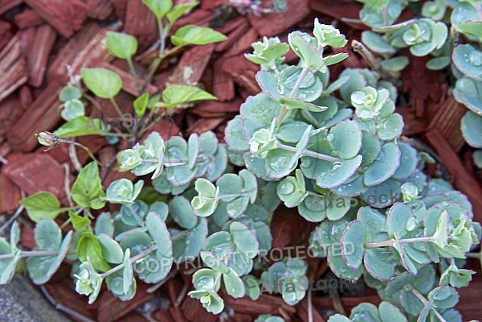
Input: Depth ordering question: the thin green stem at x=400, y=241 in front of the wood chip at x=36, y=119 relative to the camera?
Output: yes
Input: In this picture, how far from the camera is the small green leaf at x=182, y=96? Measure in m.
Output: It's 0.423 m away.
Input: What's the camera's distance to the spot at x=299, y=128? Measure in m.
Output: The spot at x=299, y=128 sits about 0.381 m away.
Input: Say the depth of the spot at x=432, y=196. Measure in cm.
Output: Estimated at 39.5 cm.
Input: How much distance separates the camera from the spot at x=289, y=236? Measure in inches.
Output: Roughly 16.5 in from the viewpoint.
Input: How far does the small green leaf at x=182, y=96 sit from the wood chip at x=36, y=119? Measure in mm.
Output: I'd say 91 mm.
